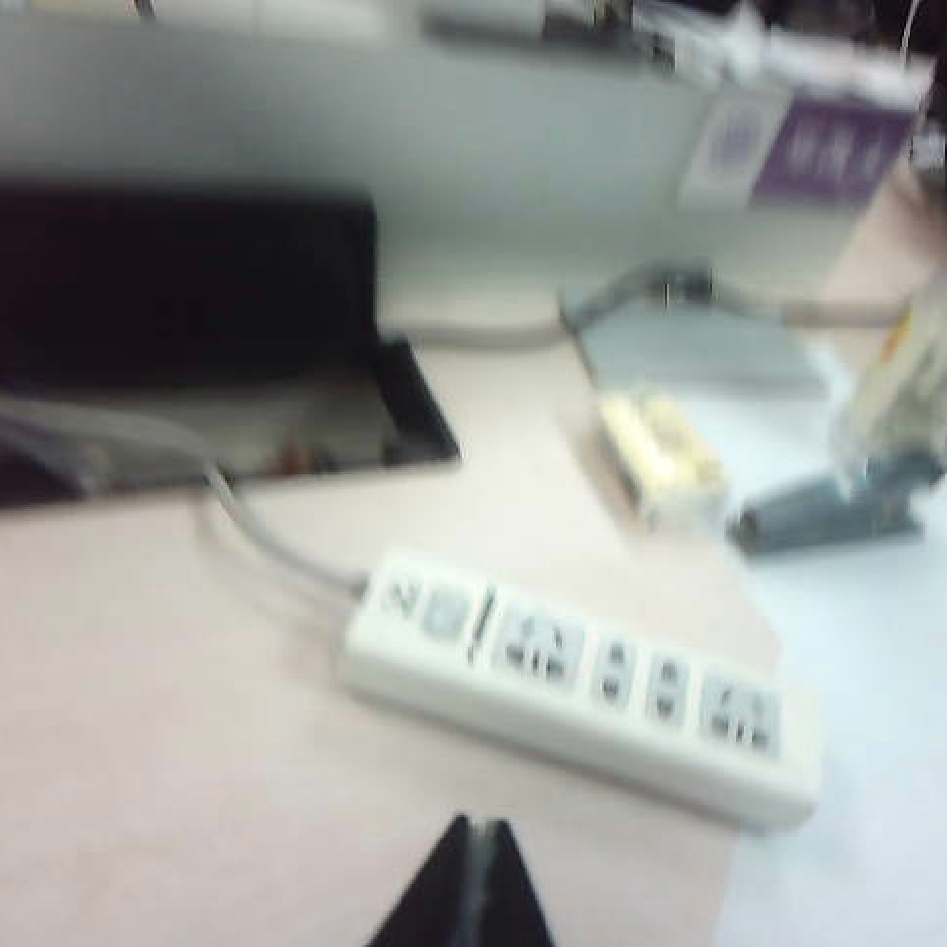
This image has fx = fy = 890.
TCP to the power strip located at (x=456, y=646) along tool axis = 21 cm
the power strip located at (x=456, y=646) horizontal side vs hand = left
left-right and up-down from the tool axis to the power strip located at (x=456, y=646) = 4 cm left, 15 cm down
